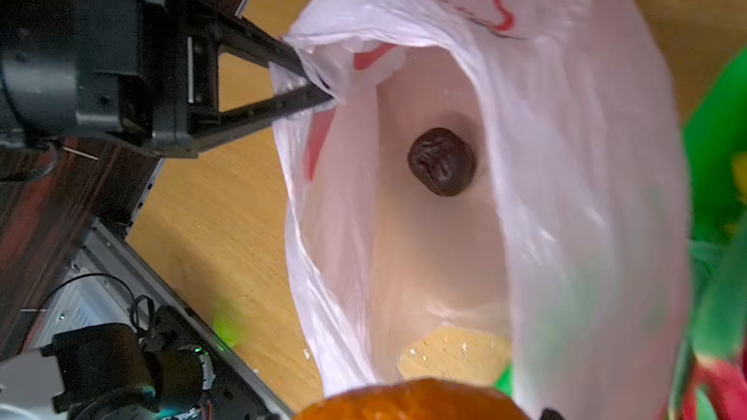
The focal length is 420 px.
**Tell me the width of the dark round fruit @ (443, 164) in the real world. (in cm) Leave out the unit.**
6.1

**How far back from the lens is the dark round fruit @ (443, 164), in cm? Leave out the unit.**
36.8

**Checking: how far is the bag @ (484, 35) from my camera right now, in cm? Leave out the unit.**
17.3

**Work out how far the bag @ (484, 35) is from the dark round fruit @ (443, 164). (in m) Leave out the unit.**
0.198

